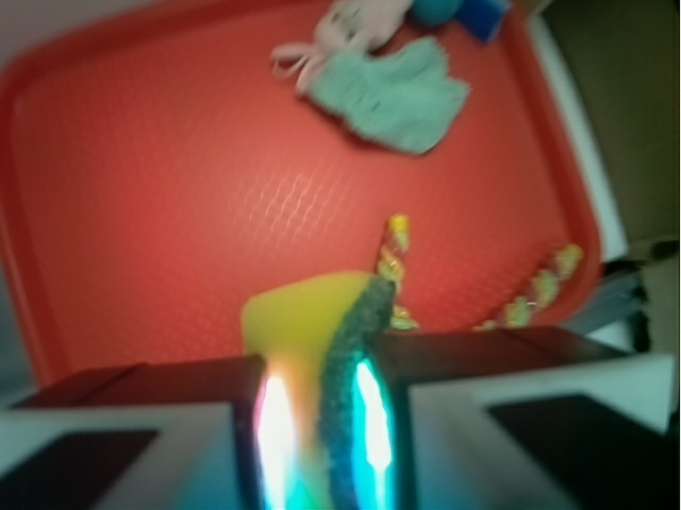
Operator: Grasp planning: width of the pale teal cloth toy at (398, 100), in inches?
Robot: 3.4 inches
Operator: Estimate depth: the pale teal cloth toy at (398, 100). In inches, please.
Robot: 8.9 inches
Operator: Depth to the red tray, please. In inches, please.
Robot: 9.4 inches
